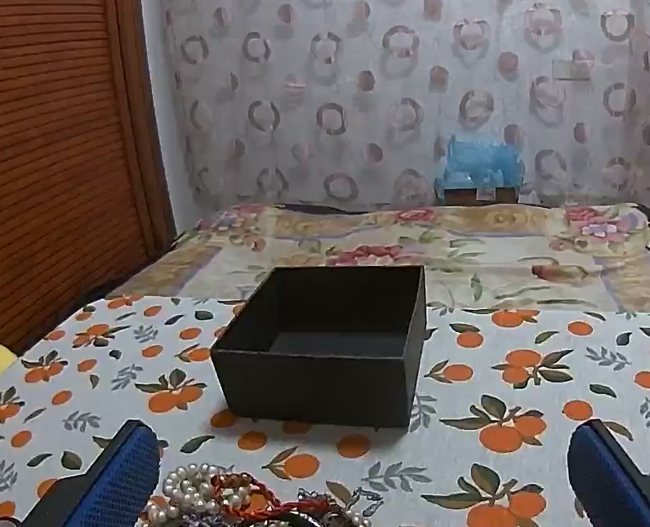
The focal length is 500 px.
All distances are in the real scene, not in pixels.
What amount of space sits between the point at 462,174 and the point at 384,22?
2.443ft

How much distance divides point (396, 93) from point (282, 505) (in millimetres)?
2046

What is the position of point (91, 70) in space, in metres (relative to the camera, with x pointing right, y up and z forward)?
(-0.643, 0.529, 1.202)

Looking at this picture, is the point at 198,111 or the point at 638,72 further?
the point at 198,111

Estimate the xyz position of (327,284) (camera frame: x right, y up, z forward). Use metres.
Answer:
(0.002, -0.017, 0.417)

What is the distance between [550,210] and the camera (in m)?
1.395

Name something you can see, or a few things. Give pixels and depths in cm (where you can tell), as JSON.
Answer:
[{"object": "black box", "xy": [319, 347]}, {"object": "orange-print tablecloth", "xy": [531, 390], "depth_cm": 32.1}, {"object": "red cord bracelet", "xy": [255, 486]}]

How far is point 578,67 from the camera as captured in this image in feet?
5.928

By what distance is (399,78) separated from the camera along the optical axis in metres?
2.052

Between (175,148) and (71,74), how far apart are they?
4.231 feet

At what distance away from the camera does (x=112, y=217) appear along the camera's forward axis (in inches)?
52.09

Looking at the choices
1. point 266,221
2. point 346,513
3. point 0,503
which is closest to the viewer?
point 346,513

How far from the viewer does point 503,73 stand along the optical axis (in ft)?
6.361

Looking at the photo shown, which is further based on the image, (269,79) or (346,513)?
(269,79)

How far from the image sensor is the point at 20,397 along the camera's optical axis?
390 millimetres

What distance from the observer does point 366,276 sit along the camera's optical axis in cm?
40.5

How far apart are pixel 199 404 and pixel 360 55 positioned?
6.500 feet

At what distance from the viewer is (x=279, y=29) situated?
6.816ft
